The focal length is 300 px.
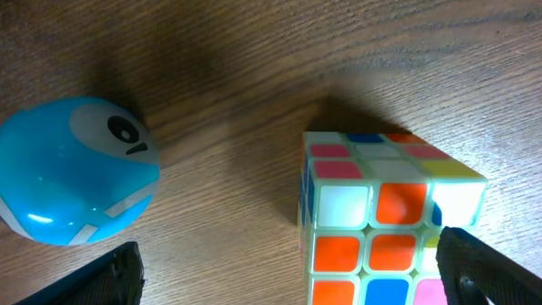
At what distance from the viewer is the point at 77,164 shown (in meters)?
0.099

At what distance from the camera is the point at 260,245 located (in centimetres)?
17.0

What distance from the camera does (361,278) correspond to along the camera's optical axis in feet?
0.346

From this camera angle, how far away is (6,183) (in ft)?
0.315

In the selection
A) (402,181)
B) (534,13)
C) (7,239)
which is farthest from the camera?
(7,239)

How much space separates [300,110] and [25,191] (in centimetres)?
11.0

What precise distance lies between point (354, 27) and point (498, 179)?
4.34 inches

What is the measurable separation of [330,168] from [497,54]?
0.102m

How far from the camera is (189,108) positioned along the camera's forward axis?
14.5 cm

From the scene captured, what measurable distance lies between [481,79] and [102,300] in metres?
0.171

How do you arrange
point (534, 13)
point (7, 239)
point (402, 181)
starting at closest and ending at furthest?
1. point (402, 181)
2. point (534, 13)
3. point (7, 239)

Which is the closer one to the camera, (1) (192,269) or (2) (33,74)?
(2) (33,74)

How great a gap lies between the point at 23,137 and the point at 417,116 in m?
0.160

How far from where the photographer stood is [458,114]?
0.466 feet

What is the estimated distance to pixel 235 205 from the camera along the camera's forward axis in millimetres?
162

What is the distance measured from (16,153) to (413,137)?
0.156 meters

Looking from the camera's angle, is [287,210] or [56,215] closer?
[56,215]

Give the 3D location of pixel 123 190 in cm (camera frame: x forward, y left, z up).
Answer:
(10.9, 5.4, -1.4)

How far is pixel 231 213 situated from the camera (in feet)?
0.536

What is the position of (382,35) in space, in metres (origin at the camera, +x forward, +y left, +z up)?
(0.132, -0.050, 0.053)

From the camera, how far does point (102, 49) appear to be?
0.450 feet

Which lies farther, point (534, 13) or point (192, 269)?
point (192, 269)

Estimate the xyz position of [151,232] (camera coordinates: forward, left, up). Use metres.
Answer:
(0.169, 0.068, -0.045)
